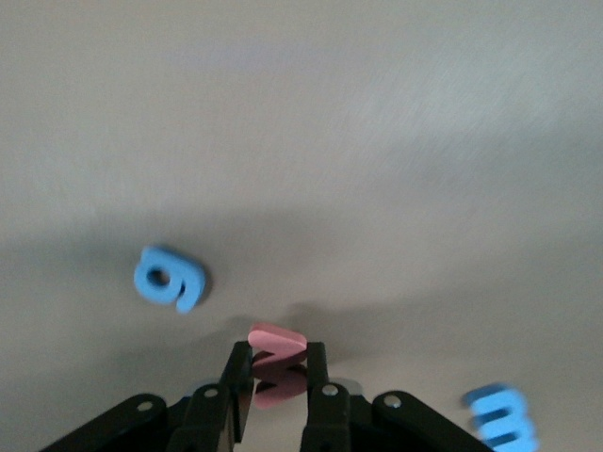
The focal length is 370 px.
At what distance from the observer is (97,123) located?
17.3cm

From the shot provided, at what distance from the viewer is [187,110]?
171 millimetres

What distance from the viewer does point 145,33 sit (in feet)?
0.55

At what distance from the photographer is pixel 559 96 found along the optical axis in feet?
0.55

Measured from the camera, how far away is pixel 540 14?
0.16m

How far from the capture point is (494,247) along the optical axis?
0.575ft

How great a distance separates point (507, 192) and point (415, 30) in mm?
87

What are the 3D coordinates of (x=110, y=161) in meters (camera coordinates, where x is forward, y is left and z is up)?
(0.175, 0.093, 0.032)

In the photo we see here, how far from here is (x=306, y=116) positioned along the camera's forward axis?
170 mm

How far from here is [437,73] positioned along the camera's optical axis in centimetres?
16.7

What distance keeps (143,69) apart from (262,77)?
0.183 feet

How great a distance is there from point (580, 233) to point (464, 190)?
6.1cm

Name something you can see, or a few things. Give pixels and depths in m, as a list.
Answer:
- little red letter (276,363): 0.146 m

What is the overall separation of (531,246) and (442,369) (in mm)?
75

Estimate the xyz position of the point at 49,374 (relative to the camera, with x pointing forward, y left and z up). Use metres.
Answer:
(0.188, 0.133, -0.077)
